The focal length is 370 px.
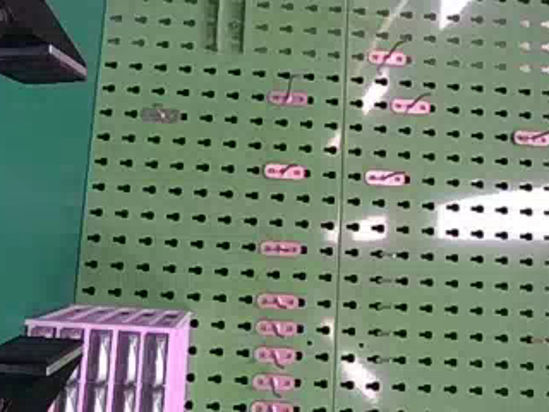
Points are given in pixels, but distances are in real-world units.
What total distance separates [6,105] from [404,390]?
803 millimetres

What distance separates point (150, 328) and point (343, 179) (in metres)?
0.44

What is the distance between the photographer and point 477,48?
780 mm

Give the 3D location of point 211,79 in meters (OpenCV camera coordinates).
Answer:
(-0.126, -0.252, 0.735)

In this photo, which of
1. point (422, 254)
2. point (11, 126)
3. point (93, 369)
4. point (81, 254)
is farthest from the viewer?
point (422, 254)

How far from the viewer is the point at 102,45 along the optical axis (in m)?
0.73

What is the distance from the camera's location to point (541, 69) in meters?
0.79

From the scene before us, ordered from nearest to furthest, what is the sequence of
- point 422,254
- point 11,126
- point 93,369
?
1. point 11,126
2. point 93,369
3. point 422,254

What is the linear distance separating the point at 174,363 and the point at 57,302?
234 millimetres

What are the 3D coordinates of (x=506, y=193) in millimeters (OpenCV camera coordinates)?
(462, -26, 754)

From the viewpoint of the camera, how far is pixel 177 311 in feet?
2.23

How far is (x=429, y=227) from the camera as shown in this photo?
0.74 meters

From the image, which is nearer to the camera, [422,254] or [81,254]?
[81,254]

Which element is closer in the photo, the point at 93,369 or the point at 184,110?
the point at 93,369

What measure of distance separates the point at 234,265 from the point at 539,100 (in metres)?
0.71

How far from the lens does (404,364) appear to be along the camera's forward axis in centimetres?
70.8

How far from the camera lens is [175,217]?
2.394 ft

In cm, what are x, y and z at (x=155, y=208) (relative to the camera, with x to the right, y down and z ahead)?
(-23.0, 0.5, 70.3)

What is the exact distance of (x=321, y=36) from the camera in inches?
29.87

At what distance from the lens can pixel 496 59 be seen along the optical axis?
0.78 metres

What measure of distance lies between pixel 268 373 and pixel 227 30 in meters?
0.68

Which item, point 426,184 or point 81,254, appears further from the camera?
point 426,184

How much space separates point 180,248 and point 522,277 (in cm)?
66.7
